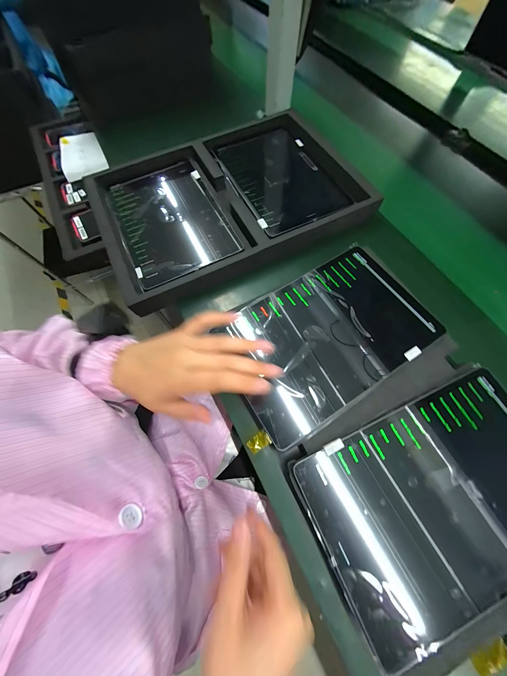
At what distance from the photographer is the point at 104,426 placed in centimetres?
20.7

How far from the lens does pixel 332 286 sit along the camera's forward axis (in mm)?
307

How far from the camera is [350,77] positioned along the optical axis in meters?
0.612

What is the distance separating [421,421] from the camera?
0.792ft

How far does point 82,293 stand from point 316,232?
3.916 ft

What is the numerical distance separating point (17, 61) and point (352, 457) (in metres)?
1.163

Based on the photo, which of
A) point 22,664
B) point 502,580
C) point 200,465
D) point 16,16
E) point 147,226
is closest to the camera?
point 22,664

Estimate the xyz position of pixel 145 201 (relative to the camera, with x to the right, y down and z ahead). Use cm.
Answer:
(-19.0, -24.0, 38.9)

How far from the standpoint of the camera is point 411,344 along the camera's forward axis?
0.270m

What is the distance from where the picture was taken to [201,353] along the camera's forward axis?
0.204 meters

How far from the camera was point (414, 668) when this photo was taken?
0.593 ft

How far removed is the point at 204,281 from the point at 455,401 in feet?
1.124

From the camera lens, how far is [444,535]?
0.208 metres

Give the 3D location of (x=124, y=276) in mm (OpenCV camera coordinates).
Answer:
(-189, -91, 326)

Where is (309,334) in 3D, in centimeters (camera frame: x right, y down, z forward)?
(7.1, -0.5, 28.0)

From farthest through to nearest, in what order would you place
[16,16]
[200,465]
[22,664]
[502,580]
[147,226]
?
1. [16,16]
2. [147,226]
3. [200,465]
4. [502,580]
5. [22,664]

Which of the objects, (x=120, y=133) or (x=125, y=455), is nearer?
(x=125, y=455)

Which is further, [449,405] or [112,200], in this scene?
[112,200]

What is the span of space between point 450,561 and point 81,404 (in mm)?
366

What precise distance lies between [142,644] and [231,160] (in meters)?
0.697

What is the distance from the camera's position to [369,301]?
0.292 metres

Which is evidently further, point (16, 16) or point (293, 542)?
point (16, 16)

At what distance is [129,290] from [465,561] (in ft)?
1.546
